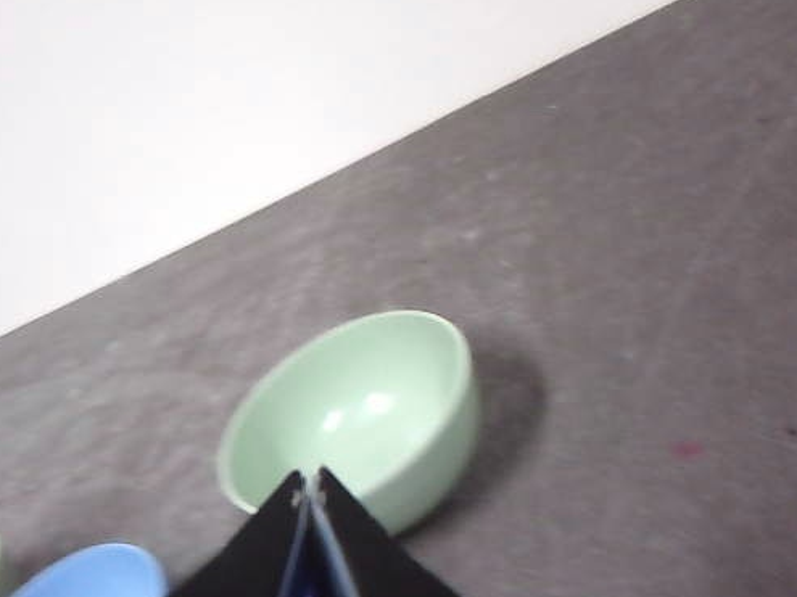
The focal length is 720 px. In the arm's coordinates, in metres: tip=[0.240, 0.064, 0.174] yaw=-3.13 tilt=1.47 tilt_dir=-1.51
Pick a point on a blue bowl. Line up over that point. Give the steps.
Blue bowl: at (81, 588)
Where the gripper would land: below the image
Offset right in the image ≈ -0.197 m
Offset up in the image ≈ 0.170 m
Image right, in the arm's axes = (cos(yaw), sin(yaw)) = (cos(-3.13), sin(-3.13)) = (-1.000, -0.012)
Image up, in the arm's axes = (-sin(yaw), cos(yaw)) = (0.012, -1.000)
Move = offset right * image right + offset up * image up = -0.197 * (-1.000, -0.012) + 0.170 * (0.012, -1.000) = (0.199, -0.168) m
Target = tip + move = (0.240, 0.064) + (0.199, -0.168) = (0.439, -0.104) m
Distance to move = sqrt(0.199^2 + (-0.168)^2) = 0.260 m
Already lined up (within 0.02 m)? 0.260 >= 0.02, so no
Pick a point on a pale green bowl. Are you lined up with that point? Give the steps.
Pale green bowl: at (356, 417)
Where the gripper would land: below the image
Offset right in the image ≈ -0.041 m
Offset up in the image ≈ 0.239 m
Image right, in the arm's axes = (cos(yaw), sin(yaw)) = (cos(-3.13), sin(-3.13)) = (-1.000, -0.012)
Image up, in the arm's axes = (-sin(yaw), cos(yaw)) = (0.012, -1.000)
Move = offset right * image right + offset up * image up = -0.041 * (-1.000, -0.012) + 0.239 * (0.012, -1.000) = (0.044, -0.239) m
Target = tip + move = (0.240, 0.064) + (0.044, -0.239) = (0.284, -0.175) m
Distance to move = sqrt(0.044^2 + (-0.239)^2) = 0.243 m
Lined up (within 0.02 m)? 0.243 >= 0.02, so no
